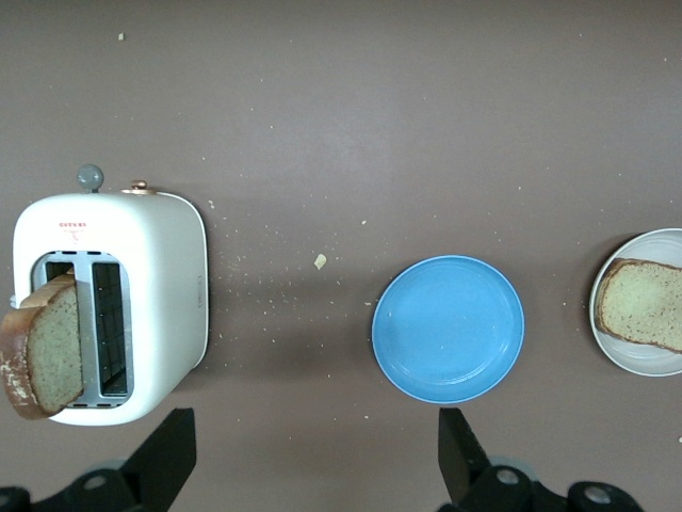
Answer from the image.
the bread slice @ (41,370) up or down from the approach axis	down
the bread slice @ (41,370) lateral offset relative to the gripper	left by 23 cm
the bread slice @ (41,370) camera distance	33 cm
